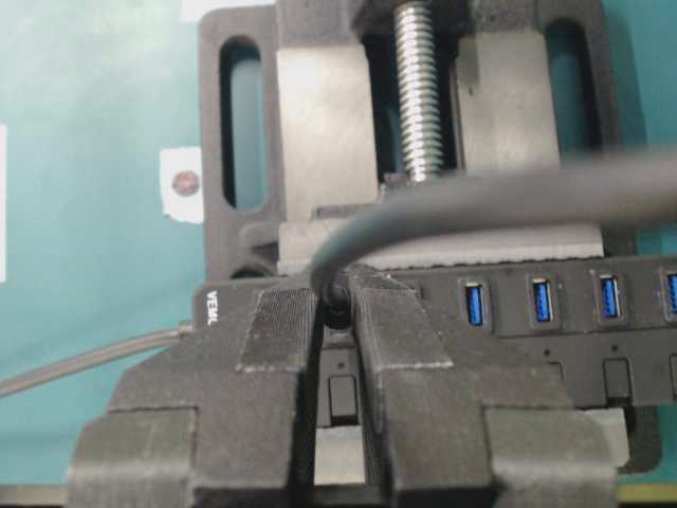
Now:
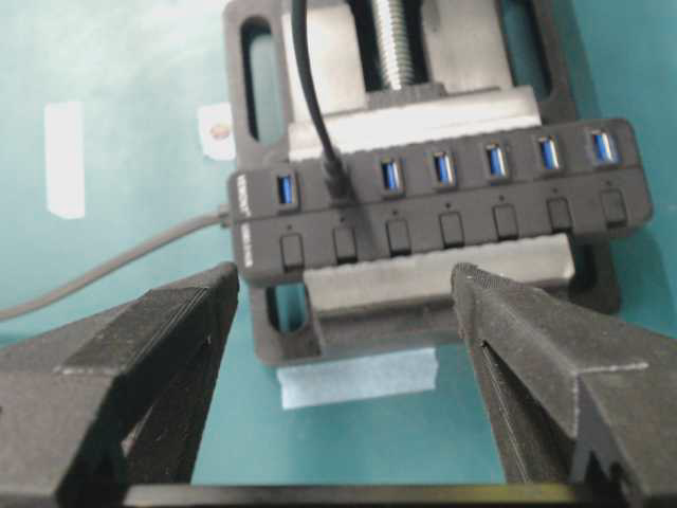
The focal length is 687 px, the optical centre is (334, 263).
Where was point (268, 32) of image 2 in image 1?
[255, 57]
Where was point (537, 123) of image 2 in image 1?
[600, 253]
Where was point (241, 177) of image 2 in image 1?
[212, 294]
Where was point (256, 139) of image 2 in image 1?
[232, 203]
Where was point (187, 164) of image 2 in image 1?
[141, 224]
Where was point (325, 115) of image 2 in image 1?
[327, 213]
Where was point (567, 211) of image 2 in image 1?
[627, 377]
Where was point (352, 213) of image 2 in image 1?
[354, 357]
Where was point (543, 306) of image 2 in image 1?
on the gripper
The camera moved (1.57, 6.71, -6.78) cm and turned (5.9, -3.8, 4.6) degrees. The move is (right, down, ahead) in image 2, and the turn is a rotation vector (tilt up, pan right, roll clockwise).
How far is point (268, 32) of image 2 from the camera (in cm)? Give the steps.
Match in image 1: (255, 57)
Lens distortion: small
With the camera's turn undone = (255, 57) rotated by (-5.9, 3.8, -4.6) degrees = (289, 138)
Disparity in y = 138 - 32 = 106 px
Pixels from centre = 138 - 263 = -125 px
Depth = (focal length × move down - pixels from centre × move ahead) / disparity = (687 × 6.71 - (-125) × (-6.78)) / 106 = (4609.77 - 847.5) / 106 = 3762.27 / 106 = 35.5 cm
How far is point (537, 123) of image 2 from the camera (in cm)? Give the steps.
Match in image 1: (600, 253)
Lens distortion: small
With the camera's turn undone = (600, 253) rotated by (-5.9, 3.8, -4.6) degrees = (656, 301)
Disparity in y = 301 - 123 = 178 px
Pixels from centre = 301 - 263 = 38 px
Depth = (focal length × move down - pixels from centre × move ahead) / disparity = (687 × 6.71 - 38 × (-6.78)) / 178 = (4609.77 - (-257.64)) / 178 = 4867.41 / 178 = 27.3 cm
